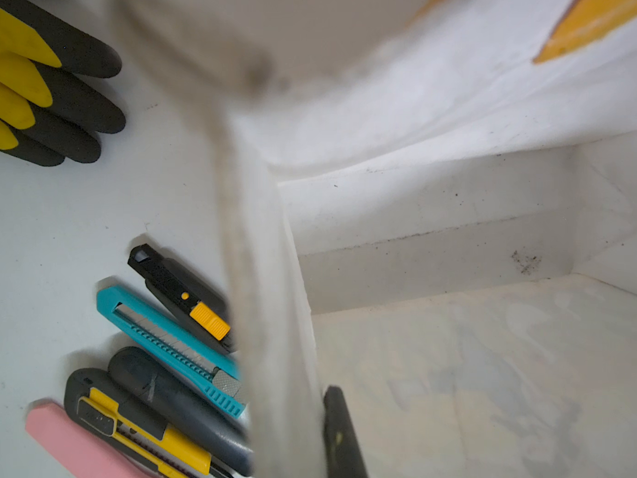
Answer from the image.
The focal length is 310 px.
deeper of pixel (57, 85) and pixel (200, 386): pixel (200, 386)
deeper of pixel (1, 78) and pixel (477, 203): pixel (477, 203)
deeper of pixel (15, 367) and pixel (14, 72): pixel (15, 367)
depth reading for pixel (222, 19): 24 centimetres
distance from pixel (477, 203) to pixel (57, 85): 34 centimetres
